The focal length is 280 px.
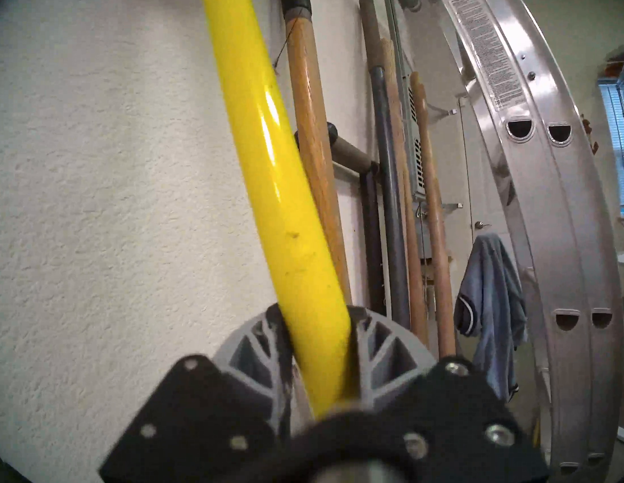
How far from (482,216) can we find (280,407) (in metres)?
2.887

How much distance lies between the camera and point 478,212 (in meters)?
2.454

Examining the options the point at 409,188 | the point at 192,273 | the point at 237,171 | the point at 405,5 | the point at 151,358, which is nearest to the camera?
the point at 151,358

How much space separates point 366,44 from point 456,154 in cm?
237.1

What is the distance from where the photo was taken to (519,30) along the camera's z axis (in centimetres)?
34.8

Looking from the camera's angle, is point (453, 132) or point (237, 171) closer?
point (237, 171)

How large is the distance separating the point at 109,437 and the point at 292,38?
414 millimetres

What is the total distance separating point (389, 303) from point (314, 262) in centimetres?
40.7

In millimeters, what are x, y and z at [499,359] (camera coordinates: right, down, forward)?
(610, 390, 808)

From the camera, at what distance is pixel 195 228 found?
0.749 ft

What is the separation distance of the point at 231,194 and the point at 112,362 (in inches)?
6.57

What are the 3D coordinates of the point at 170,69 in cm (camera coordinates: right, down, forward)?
(-11.7, -14.0, 20.6)

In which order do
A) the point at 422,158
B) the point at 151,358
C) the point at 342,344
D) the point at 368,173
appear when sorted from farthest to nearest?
1. the point at 422,158
2. the point at 368,173
3. the point at 151,358
4. the point at 342,344

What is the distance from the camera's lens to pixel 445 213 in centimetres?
254.8

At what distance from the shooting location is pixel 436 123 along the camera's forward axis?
8.376 feet

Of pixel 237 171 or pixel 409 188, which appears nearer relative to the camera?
pixel 237 171

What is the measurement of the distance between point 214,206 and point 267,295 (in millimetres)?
110

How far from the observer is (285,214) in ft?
0.321

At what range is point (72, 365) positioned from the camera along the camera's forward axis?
0.143 meters

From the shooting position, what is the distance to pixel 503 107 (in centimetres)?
37.4

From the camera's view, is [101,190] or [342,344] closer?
[342,344]

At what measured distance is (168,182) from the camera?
20.8cm

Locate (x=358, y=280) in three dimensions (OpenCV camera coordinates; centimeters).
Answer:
(8.3, 7.1, 49.0)
